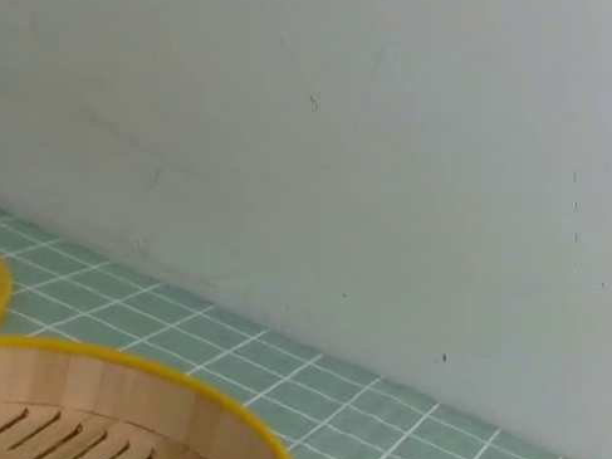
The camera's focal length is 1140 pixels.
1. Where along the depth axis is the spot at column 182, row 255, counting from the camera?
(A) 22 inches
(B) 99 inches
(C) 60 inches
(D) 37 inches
D
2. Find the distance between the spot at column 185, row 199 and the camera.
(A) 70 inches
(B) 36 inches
B
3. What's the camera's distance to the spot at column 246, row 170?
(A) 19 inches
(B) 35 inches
B
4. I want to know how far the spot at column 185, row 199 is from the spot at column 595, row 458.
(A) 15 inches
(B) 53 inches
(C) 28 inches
A
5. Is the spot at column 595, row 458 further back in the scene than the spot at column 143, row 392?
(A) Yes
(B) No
A
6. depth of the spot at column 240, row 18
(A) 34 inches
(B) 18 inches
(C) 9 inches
A
